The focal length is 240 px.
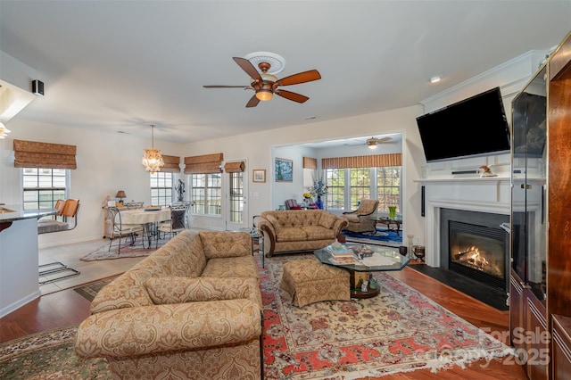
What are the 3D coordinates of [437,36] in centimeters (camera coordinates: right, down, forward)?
(146, -148, 233)

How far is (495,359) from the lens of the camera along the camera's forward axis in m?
1.87

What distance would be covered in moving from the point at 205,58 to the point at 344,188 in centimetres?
678

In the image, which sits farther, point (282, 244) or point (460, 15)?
point (282, 244)

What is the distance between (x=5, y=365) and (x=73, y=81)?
323 cm

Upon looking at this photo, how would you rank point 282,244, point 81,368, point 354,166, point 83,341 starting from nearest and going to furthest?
point 83,341
point 81,368
point 282,244
point 354,166

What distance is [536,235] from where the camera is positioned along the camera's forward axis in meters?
1.58

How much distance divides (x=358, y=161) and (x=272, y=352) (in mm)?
7084

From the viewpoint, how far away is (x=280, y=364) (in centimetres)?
180

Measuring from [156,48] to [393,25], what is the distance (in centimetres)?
233

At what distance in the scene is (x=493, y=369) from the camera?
1775mm

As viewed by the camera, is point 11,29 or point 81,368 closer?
point 81,368

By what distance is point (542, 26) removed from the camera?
7.27 ft

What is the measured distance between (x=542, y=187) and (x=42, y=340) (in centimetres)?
398

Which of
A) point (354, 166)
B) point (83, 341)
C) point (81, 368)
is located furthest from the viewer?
point (354, 166)

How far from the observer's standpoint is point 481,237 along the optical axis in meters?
3.41

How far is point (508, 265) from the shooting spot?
119 inches

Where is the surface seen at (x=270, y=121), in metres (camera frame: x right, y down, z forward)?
(-0.33, -1.54, 5.48)

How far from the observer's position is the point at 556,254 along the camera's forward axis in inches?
52.6

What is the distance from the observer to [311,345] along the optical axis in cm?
201

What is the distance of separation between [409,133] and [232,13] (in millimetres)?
3675

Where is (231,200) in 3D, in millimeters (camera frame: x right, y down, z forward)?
(-1612, 306, 7254)

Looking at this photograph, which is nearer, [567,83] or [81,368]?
[567,83]
